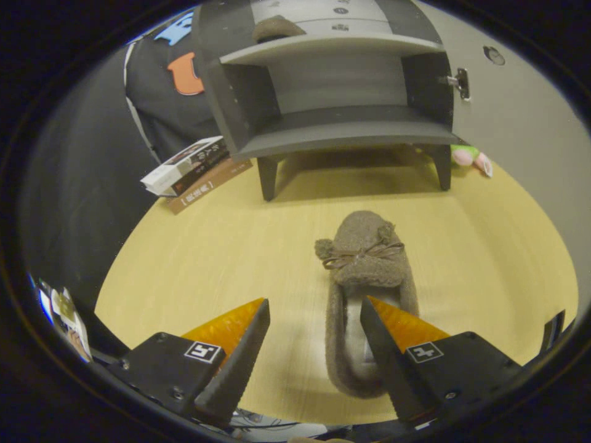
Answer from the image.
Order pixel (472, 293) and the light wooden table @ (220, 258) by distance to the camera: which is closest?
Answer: pixel (472, 293)
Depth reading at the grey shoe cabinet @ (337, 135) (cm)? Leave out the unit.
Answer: 27.1
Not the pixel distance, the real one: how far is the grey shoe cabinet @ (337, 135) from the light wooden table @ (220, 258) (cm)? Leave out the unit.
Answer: 29.2
